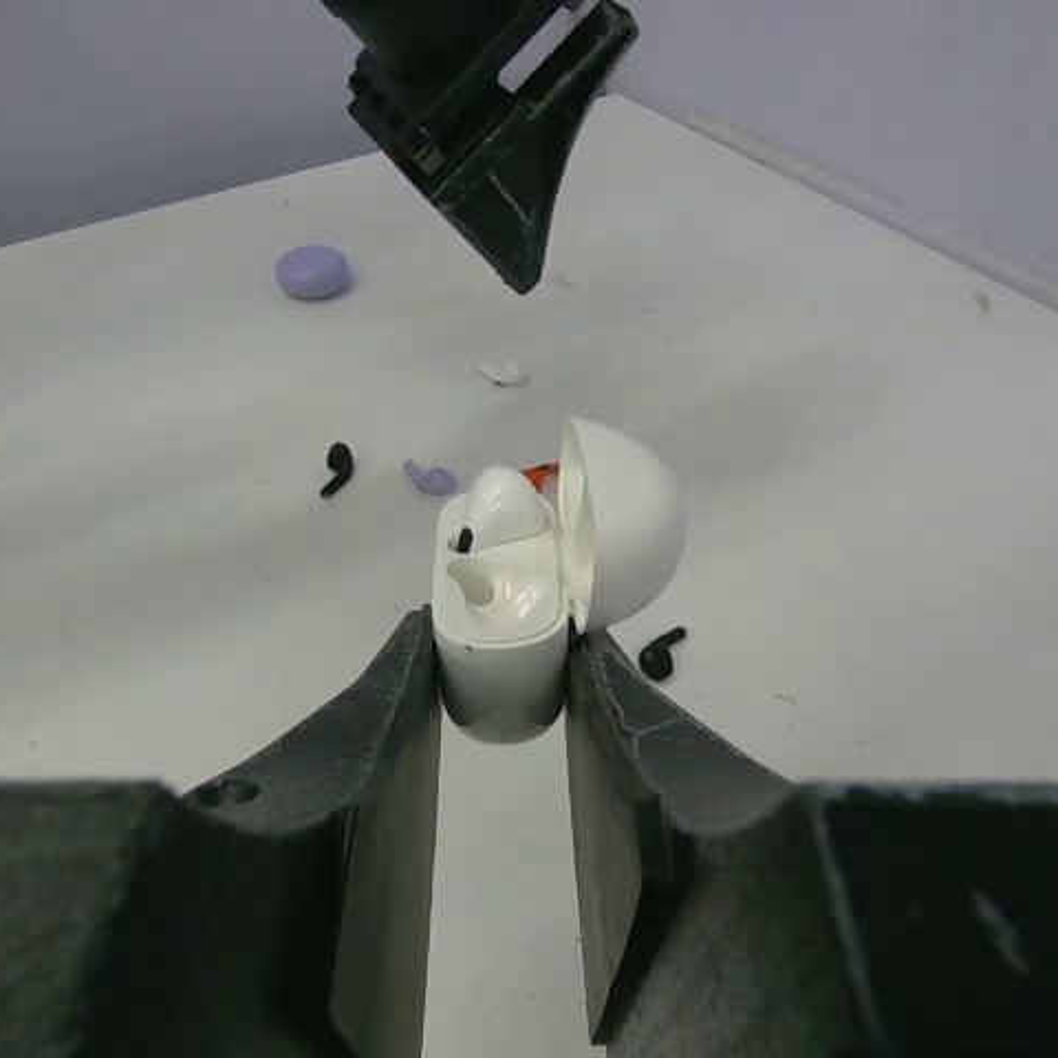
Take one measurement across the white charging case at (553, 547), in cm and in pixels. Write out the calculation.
Real span ≈ 4.6 cm
Endpoints: (441, 683), (639, 445)
Span in the image = √((639 − 441)² + (683 − 445)²) = 310 px
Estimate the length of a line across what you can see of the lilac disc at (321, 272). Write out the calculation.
Real span ≈ 4.8 cm
Endpoints: (276, 272), (349, 272)
Span in the image = 349 − 276 = 73 px
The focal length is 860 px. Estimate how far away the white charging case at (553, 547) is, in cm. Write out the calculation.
Distance from the camera = focal length × real span / span in the image = 860 × 4.6 / 310 = 12.8 cm
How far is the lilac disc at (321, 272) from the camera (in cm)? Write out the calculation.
Distance from the camera = focal length × real span / span in the image = 860 × 4.8 / 73 = 56.5 cm
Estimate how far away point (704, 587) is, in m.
0.411
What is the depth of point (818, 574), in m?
0.418
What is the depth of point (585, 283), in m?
0.602
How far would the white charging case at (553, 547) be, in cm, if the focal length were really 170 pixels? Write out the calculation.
Distance from the camera = focal length × real span / span in the image = 170 × 4.6 / 310 = 2.5 cm
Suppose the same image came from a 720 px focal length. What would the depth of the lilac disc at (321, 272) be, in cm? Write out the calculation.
Distance from the camera = focal length × real span / span in the image = 720 × 4.8 / 73 = 47.3 cm
